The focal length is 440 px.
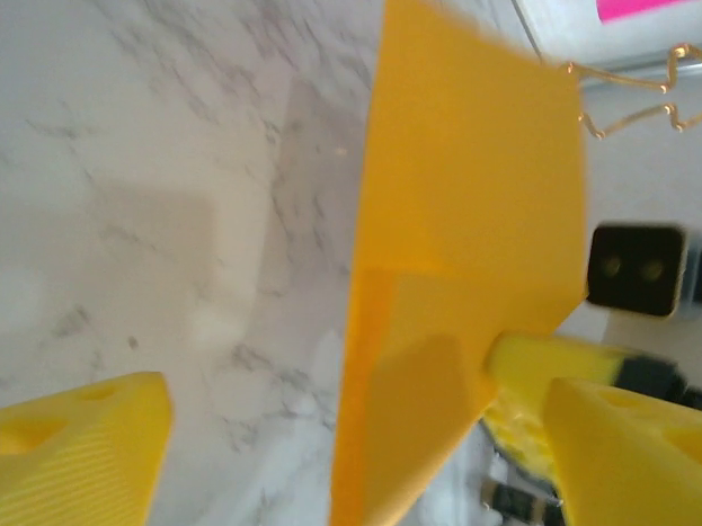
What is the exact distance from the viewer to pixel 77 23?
6.39 inches

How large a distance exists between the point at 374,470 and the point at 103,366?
122 mm

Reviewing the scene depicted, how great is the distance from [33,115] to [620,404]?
192mm

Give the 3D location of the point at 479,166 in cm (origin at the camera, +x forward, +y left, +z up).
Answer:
(15.5, -4.5, 3.4)

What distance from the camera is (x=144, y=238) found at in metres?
0.189

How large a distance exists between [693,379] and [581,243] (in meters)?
0.076

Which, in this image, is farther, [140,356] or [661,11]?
[661,11]

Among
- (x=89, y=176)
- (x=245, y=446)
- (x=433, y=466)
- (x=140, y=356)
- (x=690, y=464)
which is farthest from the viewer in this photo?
(x=245, y=446)

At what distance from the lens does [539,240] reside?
16.2cm

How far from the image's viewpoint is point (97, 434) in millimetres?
69

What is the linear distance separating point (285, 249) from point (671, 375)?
0.190 metres

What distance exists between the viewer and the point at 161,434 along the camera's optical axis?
9.1 cm

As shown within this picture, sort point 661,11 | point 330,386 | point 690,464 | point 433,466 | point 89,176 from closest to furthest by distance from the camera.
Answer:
point 690,464 < point 433,466 < point 89,176 < point 330,386 < point 661,11

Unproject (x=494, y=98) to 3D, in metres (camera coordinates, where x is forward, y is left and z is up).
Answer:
(0.162, -0.053, 0.061)

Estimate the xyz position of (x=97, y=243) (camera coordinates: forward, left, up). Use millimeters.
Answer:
(173, 100, 8)

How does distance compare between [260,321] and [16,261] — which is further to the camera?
[260,321]

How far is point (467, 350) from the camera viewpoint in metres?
0.141

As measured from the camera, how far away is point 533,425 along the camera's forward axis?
142 millimetres

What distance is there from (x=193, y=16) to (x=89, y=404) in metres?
0.188

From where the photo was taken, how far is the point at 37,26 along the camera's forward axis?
153 mm

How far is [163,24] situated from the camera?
0.190 meters

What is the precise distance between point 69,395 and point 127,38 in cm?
15.7

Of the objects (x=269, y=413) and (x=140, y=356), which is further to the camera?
(x=269, y=413)
